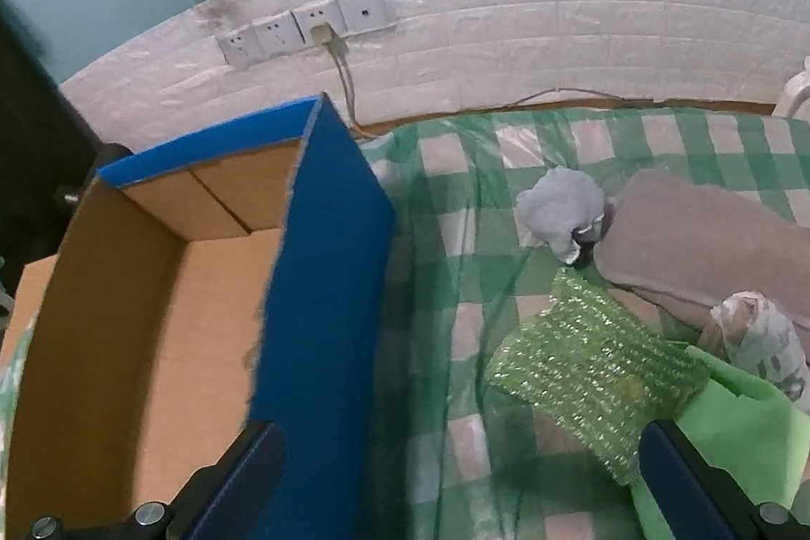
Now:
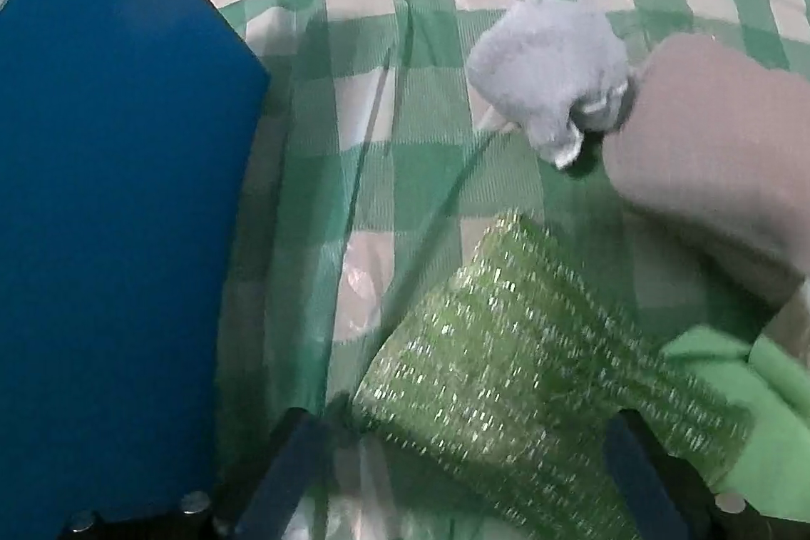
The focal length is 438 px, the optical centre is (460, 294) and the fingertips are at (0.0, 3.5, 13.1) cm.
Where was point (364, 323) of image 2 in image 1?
[469, 351]
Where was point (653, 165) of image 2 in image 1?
[620, 258]
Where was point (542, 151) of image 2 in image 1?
[559, 256]
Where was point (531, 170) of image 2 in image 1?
[554, 266]
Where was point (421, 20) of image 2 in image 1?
[485, 176]
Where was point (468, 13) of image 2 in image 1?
[512, 170]
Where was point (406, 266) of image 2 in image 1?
[487, 322]
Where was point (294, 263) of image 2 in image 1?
[426, 320]
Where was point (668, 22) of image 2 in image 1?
[636, 163]
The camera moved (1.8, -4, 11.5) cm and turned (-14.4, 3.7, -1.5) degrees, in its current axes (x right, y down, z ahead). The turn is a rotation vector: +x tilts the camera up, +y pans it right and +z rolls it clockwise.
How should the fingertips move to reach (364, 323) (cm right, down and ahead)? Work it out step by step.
In image 1: (469, 351)
Lens distortion: small
Without the rotation = (469, 351) rotated by (14.4, -3.7, 1.5) degrees = (441, 240)
Disparity in y = 240 - 323 = -83 px
Pixels from centre = 240 - 294 = -54 px
Depth = (focal length * move down - pixels from centre * move ahead) / disparity = (438 * (-4) - (-54) * 11.5) / (-83) = (-1752 - (-621)) / (-83) = -1131 / (-83) = 13.6 cm
Right of the camera = (x - centre x) * depth / focal length = (364 - 460) * 13.6 / 438 = -3.0 cm
Down from the camera = (y - centre y) * depth / focal length = (323 - 294) * 13.6 / 438 = 0.9 cm
Offset = (right, down, depth) - fingertips = (-3.0, 0.9, 13.6) - (0.0, 3.5, 13.1) = (-3.0, -2.6, 0.5) cm
Would the fingertips close on that exact spot? no
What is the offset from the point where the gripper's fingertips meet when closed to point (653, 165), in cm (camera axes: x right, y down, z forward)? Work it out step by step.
In image 1: (620, 258)
Lens distortion: too large to triangulate
Depth by eye ≈ 13.7 cm
Right of the camera ≈ 6.7 cm
Down from the camera ≈ -4.5 cm
Offset = (right, down, depth) - fingertips = (6.7, -4.5, 13.7) - (0.0, 3.5, 13.1) = (6.7, -8.0, 0.6) cm
Would the fingertips close on that exact spot? no
